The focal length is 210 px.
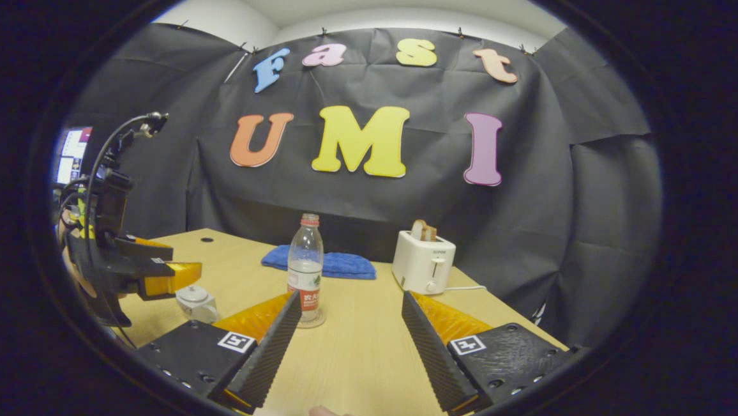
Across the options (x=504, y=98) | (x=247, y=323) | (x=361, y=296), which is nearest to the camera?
(x=247, y=323)

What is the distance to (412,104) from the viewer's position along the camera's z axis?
27.93 inches

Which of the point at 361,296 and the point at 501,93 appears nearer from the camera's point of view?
the point at 361,296

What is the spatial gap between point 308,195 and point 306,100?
52.2cm

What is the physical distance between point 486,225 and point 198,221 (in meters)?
1.40

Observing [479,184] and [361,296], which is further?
[479,184]

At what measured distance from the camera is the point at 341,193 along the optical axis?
2.467ft

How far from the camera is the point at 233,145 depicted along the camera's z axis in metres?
0.86

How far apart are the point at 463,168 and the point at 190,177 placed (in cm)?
136.1

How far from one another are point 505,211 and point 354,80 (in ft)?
2.88

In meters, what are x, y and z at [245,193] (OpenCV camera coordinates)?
(-0.563, -0.071, 0.817)

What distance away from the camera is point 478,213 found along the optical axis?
0.67 meters

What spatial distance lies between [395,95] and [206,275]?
974 millimetres

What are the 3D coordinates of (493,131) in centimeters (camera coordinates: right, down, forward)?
(45.9, -30.9, 59.7)

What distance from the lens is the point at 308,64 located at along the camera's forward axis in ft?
2.68

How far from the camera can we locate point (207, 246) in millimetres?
594

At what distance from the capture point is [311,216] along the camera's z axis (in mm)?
342

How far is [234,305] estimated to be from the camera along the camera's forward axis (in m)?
0.32

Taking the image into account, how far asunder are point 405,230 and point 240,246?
0.65 meters

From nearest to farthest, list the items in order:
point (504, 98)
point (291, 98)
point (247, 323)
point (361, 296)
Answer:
point (247, 323)
point (361, 296)
point (504, 98)
point (291, 98)

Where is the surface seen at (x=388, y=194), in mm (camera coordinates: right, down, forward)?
(69, -53, 724)

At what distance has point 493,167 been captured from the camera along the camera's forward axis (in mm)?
616

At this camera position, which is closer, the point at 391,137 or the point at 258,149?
the point at 391,137
